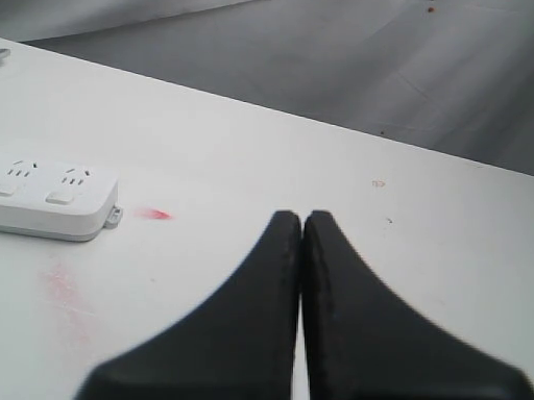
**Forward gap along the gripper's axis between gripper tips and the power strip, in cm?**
25.6 centimeters

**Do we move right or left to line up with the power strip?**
Left

